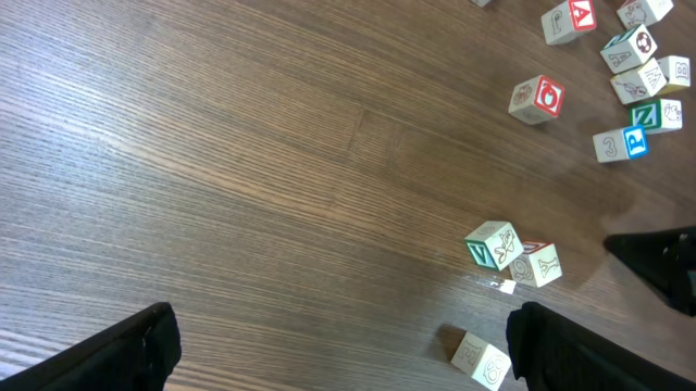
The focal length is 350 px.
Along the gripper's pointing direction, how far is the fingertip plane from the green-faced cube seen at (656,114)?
Still 285 millimetres.
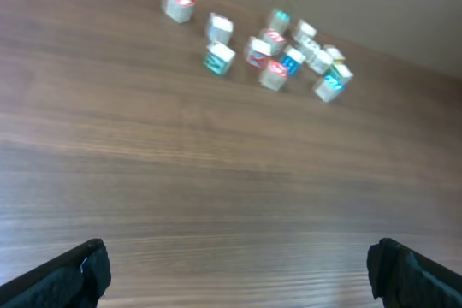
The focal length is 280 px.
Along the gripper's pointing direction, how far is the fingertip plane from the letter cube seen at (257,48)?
Still 405 millimetres.
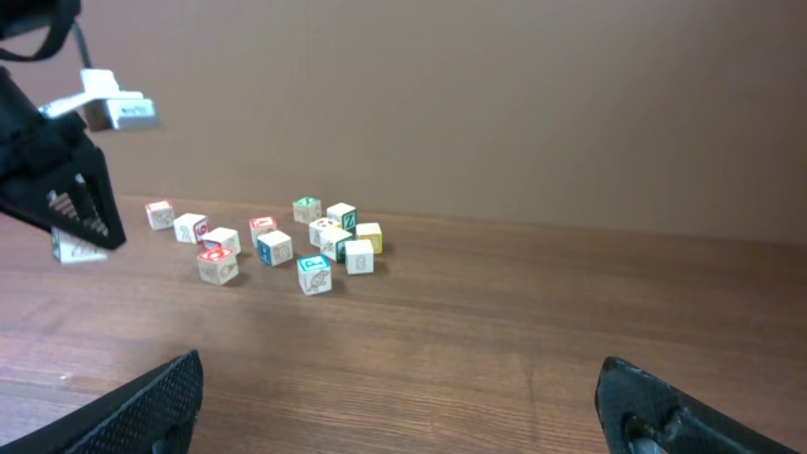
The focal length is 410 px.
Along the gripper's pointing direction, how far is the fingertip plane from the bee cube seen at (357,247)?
Still 345 millimetres.
